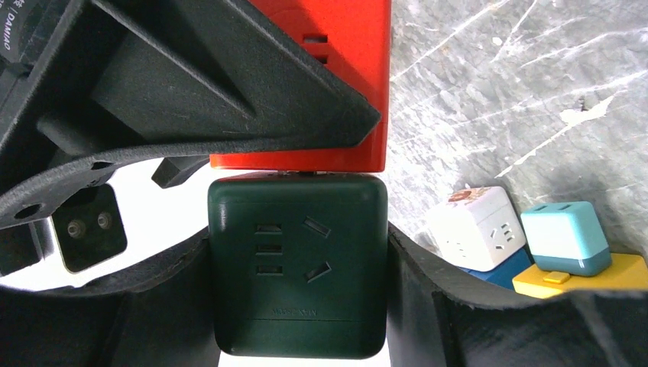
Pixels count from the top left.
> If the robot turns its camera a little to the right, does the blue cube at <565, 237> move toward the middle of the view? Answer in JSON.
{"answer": "yes"}
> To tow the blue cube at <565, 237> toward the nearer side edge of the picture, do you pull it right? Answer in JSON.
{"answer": "yes"}
